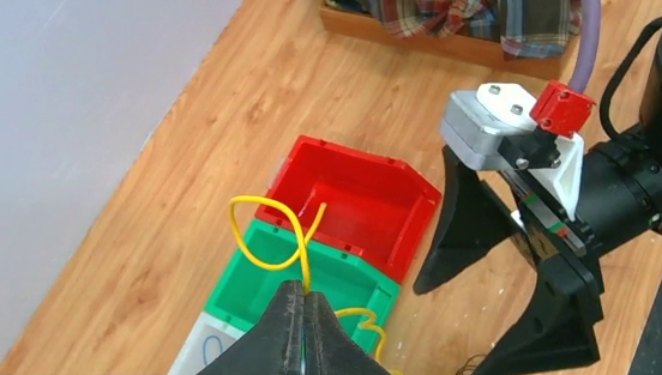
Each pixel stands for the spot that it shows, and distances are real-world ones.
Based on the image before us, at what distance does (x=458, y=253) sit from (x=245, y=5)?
68.6 centimetres

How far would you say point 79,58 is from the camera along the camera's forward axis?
672 millimetres

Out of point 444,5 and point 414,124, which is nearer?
point 444,5

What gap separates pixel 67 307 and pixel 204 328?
0.907 feet

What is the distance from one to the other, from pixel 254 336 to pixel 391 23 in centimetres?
63.5

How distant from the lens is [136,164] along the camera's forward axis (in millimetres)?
795

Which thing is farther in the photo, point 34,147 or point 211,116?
point 211,116

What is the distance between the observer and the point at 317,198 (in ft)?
2.239

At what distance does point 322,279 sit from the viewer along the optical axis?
24.63 inches

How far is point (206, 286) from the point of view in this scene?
663 mm

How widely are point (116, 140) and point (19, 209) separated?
0.555 feet

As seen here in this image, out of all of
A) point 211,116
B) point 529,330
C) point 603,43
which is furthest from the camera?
point 211,116

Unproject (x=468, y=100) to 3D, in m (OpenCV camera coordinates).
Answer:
(0.065, -0.041, 0.256)

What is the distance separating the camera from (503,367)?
1.001 ft

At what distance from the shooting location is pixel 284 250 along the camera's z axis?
61.5 cm

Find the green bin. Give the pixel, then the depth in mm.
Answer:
(347, 277), 596 mm

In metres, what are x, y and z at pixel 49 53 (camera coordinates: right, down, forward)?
(-0.348, -0.165, 0.636)

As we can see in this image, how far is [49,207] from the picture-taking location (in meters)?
0.692
